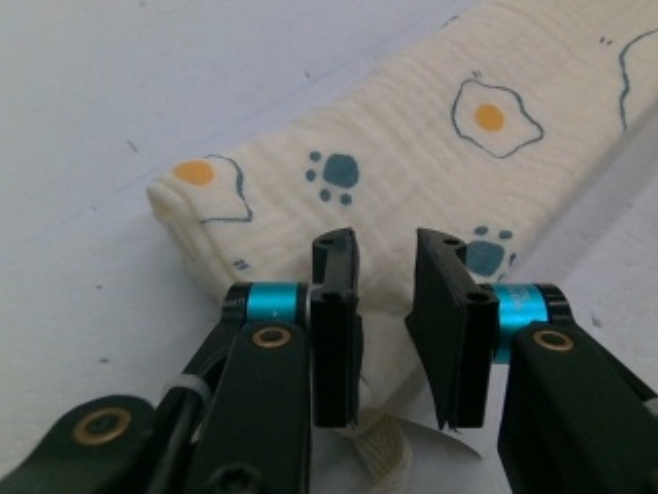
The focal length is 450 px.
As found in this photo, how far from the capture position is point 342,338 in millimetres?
74

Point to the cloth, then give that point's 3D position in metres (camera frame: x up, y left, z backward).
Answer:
[441, 145], at (0.027, -0.030, -0.118)

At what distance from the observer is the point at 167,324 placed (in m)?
0.115

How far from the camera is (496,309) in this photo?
72 mm

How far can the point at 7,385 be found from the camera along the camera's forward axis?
10.4 cm

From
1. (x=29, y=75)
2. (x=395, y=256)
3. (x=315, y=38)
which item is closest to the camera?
(x=395, y=256)

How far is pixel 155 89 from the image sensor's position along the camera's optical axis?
15.4 centimetres

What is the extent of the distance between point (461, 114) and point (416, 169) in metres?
0.037

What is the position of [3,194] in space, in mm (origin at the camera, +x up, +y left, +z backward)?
(15, 92, -128)

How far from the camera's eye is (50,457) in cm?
5.1

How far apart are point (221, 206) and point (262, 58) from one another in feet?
0.282

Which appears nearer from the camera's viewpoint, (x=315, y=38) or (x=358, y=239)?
(x=358, y=239)

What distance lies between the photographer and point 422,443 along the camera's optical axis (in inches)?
4.15

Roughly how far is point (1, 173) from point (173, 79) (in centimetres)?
6.1

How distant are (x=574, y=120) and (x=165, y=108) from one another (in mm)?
132

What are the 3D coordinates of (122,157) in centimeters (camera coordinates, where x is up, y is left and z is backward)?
(2.8, 6.3, -13.9)

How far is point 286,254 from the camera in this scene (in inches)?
3.77

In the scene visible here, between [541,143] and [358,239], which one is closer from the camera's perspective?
[358,239]
